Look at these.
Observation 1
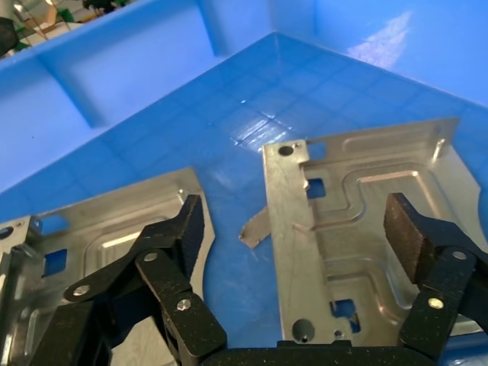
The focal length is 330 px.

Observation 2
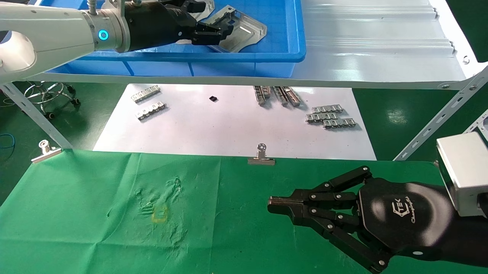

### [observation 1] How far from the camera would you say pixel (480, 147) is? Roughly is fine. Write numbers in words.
Twenty-six centimetres

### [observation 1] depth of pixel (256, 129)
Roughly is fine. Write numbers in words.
Thirty-two centimetres

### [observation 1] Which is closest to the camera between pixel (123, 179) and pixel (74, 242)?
Pixel (74, 242)

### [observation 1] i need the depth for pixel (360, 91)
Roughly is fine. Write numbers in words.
Thirty-three centimetres

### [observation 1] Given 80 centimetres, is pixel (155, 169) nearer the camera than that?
Yes

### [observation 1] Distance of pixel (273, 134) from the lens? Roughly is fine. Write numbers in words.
Thirty-one centimetres

